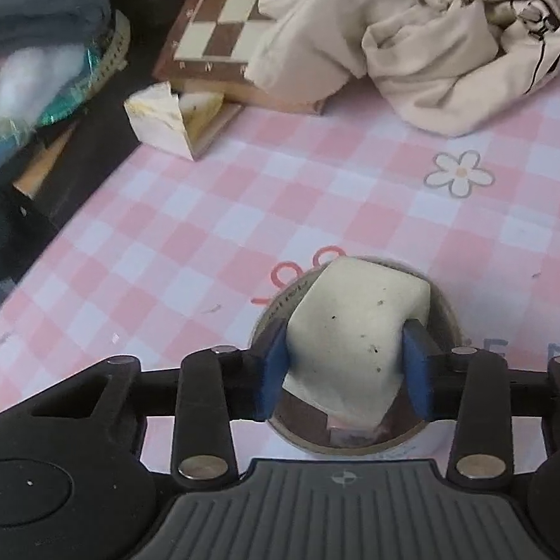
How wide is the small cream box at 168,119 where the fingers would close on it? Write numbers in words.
five centimetres
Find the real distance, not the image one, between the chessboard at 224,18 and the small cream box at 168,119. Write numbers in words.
nine centimetres
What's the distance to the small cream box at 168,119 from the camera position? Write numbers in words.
thirty-two centimetres
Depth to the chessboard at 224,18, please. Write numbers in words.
thirty-three centimetres
